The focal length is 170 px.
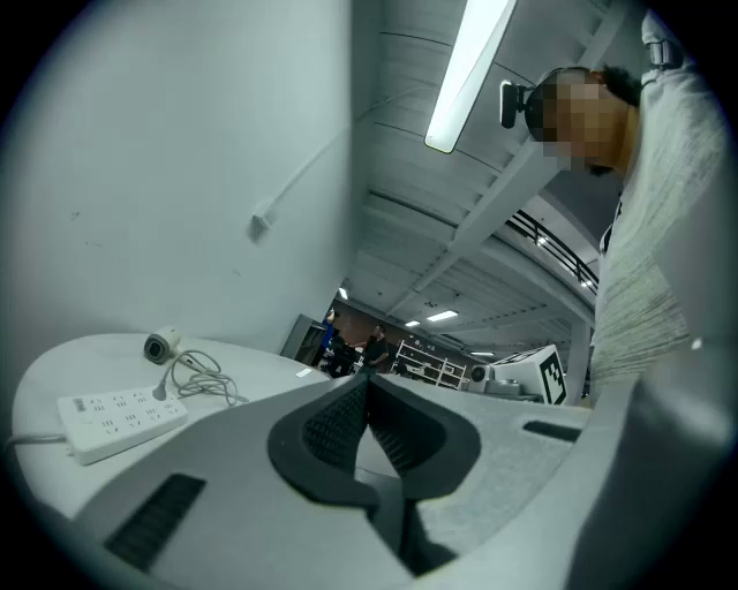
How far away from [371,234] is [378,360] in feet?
7.583

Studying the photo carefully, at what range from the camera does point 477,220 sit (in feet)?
4.417

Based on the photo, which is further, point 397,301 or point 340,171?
point 397,301

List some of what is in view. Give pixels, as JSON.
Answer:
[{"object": "strip", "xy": [117, 416]}]

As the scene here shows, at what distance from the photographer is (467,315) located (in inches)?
150.27

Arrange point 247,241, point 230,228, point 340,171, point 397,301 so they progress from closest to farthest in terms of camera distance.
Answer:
point 230,228 < point 247,241 < point 340,171 < point 397,301

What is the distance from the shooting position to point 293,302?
132.8cm

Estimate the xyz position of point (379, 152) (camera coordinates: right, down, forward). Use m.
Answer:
(0.102, -1.291, 1.339)

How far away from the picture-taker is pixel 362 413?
94 millimetres

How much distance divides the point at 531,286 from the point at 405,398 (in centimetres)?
317.4

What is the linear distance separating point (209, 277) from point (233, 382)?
38.2cm

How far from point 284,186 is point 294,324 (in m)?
1.202

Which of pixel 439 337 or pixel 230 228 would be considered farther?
pixel 439 337

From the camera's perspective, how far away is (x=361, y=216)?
2075mm

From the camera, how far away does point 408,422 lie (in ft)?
0.233

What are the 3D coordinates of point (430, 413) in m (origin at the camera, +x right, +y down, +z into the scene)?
(0.026, 0.051, 0.063)

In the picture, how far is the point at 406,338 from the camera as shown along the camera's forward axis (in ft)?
15.562

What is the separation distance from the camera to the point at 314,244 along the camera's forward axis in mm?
1236
